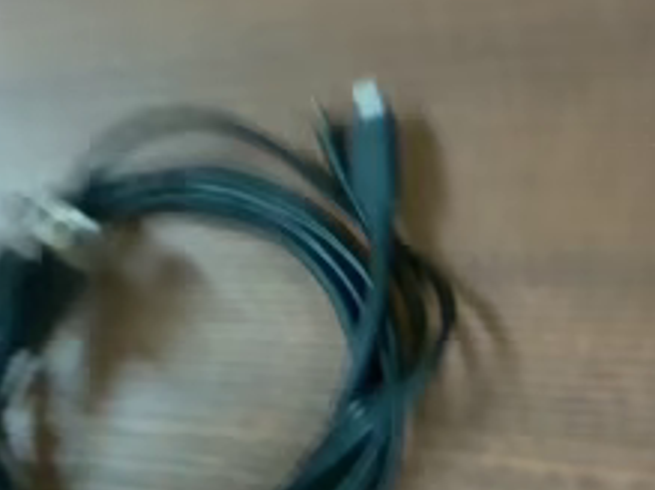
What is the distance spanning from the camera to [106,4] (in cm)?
29.5

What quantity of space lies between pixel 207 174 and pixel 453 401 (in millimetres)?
87

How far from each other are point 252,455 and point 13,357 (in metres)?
0.07

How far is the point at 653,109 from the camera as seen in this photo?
0.24 meters

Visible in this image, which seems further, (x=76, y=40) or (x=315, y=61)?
(x=76, y=40)

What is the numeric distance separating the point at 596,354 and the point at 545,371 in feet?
0.04

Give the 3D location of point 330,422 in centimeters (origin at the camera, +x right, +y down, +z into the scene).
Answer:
(0.0, 4.2, 23.1)

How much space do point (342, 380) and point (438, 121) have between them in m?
0.07

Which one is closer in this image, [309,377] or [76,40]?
[309,377]

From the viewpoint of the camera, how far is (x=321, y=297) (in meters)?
0.25

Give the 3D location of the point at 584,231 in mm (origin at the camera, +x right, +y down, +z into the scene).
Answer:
(57, -3, 234)

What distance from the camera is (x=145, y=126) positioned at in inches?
10.90

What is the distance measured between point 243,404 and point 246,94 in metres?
0.09

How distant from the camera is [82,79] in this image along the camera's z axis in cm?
28.9

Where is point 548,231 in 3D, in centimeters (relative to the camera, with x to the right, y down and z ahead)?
(5.0, -0.3, 23.6)

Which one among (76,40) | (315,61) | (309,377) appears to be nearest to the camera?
(309,377)

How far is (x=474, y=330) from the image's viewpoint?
0.767ft

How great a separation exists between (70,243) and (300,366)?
69mm

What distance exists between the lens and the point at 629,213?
0.763ft

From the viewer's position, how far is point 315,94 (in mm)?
264

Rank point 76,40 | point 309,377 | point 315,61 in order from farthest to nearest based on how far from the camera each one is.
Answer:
point 76,40 > point 315,61 > point 309,377

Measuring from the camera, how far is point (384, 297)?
0.23 meters
